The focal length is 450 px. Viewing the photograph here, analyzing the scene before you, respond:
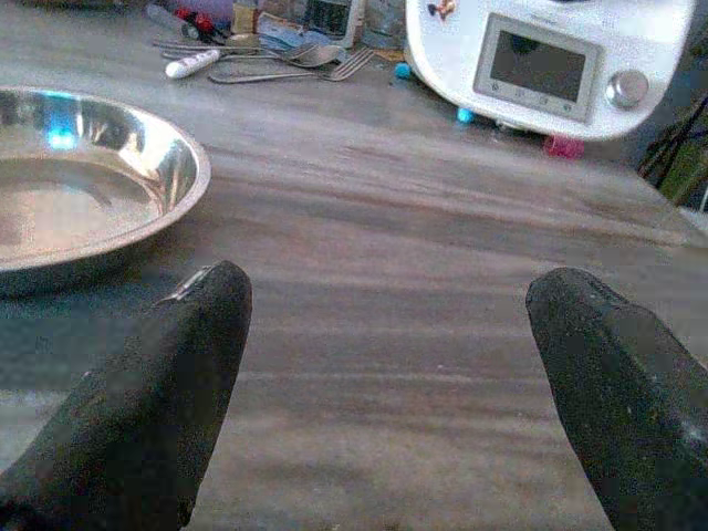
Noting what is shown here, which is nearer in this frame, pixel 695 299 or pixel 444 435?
pixel 444 435

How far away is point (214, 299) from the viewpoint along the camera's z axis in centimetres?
8.1

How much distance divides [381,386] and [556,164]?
346mm

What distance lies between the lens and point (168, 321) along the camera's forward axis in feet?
0.232

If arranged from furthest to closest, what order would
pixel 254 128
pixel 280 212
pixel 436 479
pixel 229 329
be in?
pixel 254 128, pixel 280 212, pixel 436 479, pixel 229 329

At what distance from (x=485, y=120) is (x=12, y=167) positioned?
0.401 meters

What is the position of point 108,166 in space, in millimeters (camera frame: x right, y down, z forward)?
(-116, -44, 211)

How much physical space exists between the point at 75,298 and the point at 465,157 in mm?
308

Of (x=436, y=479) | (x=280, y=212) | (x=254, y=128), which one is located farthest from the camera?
(x=254, y=128)

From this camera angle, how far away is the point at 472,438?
157 mm

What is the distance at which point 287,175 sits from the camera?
10.92 inches

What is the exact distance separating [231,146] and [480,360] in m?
0.203

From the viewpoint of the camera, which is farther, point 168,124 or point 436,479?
point 168,124

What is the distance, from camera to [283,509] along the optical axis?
0.409 ft

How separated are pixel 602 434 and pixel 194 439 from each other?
6.7 centimetres

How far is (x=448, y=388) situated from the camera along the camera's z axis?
17.2cm

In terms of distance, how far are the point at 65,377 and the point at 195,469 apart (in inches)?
3.64

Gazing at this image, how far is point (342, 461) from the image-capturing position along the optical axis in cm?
13.9

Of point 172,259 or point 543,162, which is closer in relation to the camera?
point 172,259

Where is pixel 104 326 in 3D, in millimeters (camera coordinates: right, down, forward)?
(-88, 24, 157)

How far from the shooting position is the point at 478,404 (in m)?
0.169

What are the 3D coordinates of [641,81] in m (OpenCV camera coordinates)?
(0.281, -0.173, 0.435)

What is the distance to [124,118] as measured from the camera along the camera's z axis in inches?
8.69
